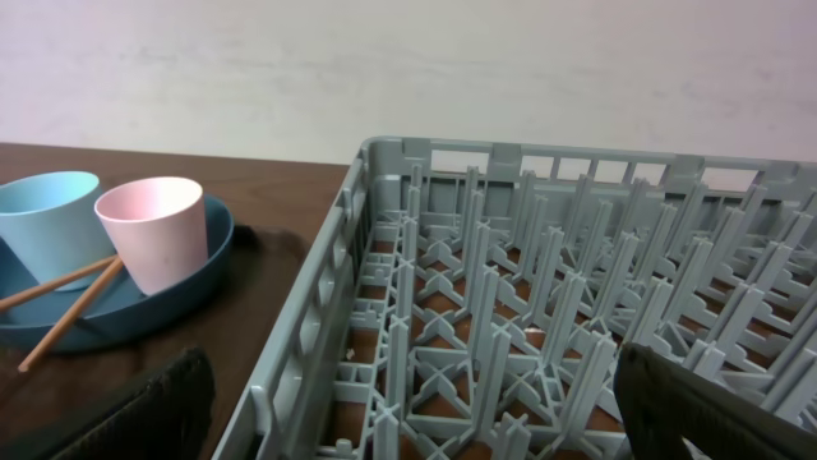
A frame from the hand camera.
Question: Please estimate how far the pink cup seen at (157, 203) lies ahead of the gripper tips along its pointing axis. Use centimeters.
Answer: 25.3 cm.

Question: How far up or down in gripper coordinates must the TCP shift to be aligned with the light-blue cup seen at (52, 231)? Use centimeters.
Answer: 6.1 cm down.

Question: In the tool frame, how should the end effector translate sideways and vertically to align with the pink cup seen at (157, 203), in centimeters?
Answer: 21.1 cm to the left, 5.5 cm down.

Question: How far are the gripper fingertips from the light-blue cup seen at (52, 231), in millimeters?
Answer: 346 mm.

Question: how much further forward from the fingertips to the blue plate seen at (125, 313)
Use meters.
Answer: 0.157 m.

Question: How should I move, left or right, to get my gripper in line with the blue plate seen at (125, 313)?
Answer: Left.

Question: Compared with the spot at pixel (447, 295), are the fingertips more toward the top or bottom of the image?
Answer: Bottom.

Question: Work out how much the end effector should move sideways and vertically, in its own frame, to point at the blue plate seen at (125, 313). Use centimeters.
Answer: 19.1 cm to the left, 9.8 cm down.

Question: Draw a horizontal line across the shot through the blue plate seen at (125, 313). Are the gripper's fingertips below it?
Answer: Yes.

